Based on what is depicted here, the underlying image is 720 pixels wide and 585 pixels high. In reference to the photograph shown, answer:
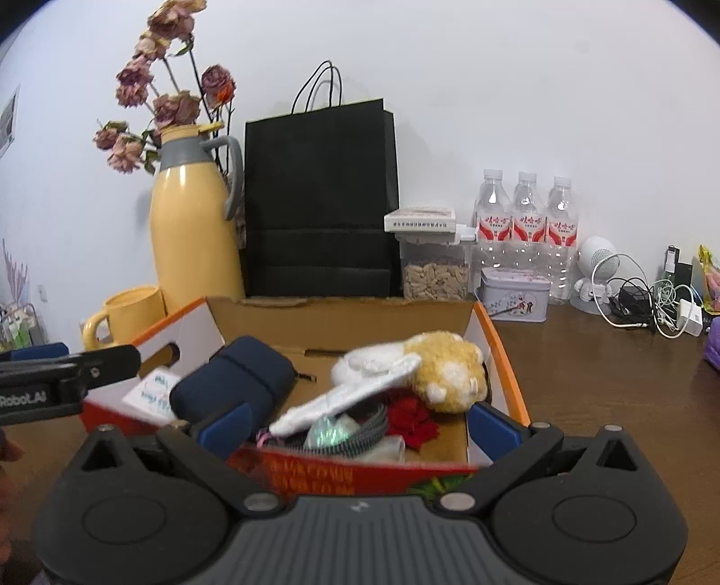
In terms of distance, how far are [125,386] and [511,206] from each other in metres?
0.595

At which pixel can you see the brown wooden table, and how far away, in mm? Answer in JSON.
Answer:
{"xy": [608, 383], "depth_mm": 296}

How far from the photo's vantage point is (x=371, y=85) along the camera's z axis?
50.0 cm

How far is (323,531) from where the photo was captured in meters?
0.048

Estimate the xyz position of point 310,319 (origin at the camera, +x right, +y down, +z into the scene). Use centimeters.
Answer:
(-5.7, -0.6, 37.8)

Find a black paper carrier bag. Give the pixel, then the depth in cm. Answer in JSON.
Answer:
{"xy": [322, 203], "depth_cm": 50.0}

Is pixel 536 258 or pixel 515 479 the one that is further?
pixel 536 258

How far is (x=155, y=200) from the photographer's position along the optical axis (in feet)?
1.334

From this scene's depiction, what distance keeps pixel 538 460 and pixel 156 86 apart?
0.989 metres

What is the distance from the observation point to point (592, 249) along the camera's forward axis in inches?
18.16

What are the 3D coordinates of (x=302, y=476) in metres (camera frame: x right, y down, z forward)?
(-0.030, 0.078, 0.157)

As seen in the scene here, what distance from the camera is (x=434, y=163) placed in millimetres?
535

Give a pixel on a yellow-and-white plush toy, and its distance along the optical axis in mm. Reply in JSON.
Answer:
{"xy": [441, 369], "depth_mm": 224}

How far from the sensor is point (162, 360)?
308 millimetres

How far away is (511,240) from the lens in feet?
1.657

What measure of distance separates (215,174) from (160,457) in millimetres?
470

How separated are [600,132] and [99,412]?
2.598ft

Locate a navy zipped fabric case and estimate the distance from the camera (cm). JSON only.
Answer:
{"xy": [234, 383], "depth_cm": 25.1}

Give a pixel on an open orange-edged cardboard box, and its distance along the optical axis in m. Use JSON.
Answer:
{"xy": [500, 347], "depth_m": 0.239}

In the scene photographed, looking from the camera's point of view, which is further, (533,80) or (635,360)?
(533,80)

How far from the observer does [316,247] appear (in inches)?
20.74

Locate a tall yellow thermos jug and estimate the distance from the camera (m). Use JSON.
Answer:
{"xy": [194, 234], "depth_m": 0.420}

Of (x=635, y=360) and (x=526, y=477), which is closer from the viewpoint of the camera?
(x=526, y=477)
